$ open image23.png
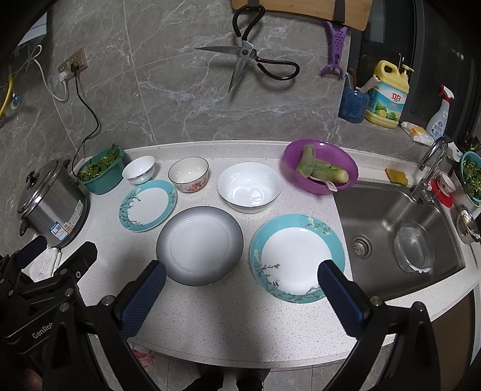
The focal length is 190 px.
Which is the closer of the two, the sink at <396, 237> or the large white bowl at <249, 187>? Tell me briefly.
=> The large white bowl, I think.
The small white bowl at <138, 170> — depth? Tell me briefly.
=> 511 mm from the camera.
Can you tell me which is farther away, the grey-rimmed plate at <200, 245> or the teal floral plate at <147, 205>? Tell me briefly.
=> Looks like the teal floral plate.
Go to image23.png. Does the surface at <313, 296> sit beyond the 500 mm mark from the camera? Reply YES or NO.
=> NO.
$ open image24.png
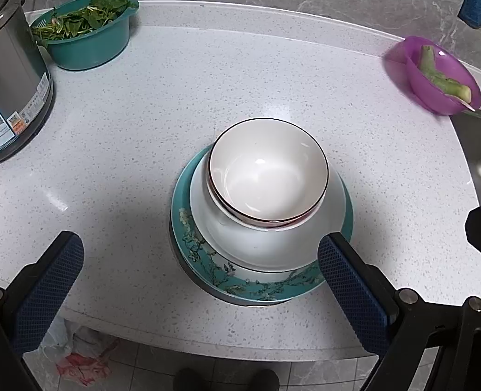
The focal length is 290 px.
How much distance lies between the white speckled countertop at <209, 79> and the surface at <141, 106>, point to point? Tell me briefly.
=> I get 120 mm.
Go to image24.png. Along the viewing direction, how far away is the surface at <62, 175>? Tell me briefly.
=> That's 344 mm.
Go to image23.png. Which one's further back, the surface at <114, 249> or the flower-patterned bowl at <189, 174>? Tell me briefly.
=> The flower-patterned bowl at <189, 174>.
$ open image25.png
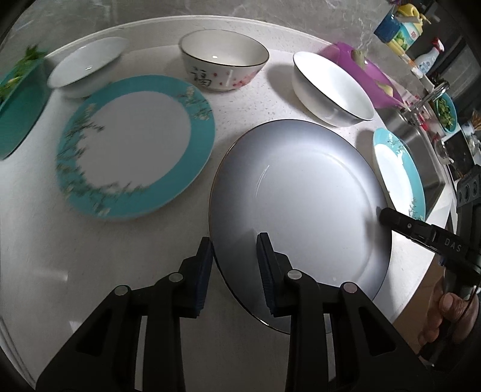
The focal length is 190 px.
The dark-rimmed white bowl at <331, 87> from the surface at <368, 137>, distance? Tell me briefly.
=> I get 105 mm.
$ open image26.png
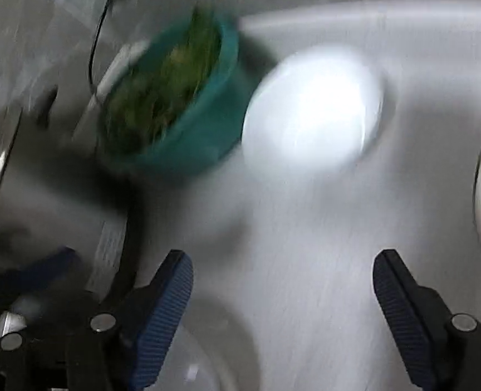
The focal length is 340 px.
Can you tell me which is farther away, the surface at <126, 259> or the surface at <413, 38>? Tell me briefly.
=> The surface at <126, 259> is more distant.
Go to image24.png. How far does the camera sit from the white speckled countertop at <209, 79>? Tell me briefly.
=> It's roughly 436 mm from the lens.
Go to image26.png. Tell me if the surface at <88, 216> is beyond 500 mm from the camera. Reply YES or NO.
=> NO.
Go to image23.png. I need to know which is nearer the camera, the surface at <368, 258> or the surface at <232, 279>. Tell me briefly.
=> The surface at <232, 279> is nearer the lens.
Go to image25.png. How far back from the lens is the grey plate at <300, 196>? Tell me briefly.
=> Close to 143 mm.
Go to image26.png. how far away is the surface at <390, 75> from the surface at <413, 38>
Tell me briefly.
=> About 43 mm apart.
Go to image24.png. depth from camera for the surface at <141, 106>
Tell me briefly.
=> Estimated at 404 mm.
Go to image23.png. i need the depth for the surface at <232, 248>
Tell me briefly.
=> It's 369 mm away.
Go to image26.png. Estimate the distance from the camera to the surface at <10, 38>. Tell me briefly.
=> It's about 382 mm away.
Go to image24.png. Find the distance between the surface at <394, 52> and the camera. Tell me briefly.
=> Around 476 mm.
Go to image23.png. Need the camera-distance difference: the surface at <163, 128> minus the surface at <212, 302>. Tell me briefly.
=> by 195 mm
